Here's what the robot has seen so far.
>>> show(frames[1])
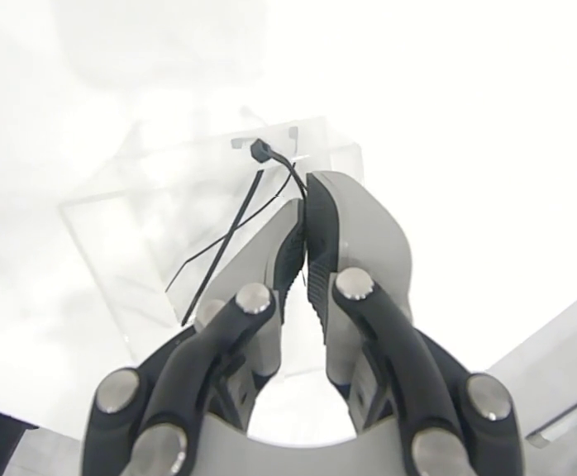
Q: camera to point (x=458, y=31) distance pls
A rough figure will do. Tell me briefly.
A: Around 134 mm.
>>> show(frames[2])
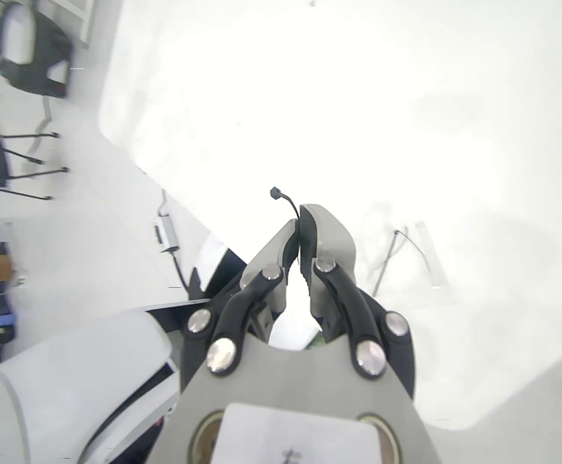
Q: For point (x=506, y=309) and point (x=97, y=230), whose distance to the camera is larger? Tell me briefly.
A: Point (x=97, y=230), by depth.
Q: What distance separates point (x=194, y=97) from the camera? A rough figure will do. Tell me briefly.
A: It's about 396 mm away.
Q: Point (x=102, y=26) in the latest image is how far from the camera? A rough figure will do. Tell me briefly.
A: It's 1689 mm away.
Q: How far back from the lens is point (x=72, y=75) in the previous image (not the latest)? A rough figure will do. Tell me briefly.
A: Somewhere near 130 mm.
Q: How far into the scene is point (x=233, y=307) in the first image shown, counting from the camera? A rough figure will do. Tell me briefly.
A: 85 mm from the camera.
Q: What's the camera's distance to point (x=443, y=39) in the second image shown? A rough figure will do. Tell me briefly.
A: It's about 229 mm away.
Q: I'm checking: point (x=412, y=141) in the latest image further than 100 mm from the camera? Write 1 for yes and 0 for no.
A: 1
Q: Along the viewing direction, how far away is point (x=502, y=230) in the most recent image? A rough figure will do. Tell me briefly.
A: Looks like 217 mm.
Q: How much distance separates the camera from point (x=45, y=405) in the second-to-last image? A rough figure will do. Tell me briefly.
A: About 212 mm from the camera.
